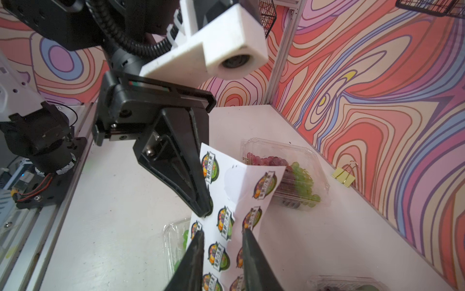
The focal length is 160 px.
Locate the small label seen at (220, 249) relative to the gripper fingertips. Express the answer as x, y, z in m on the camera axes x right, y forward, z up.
(-0.004, 0.029, -0.023)
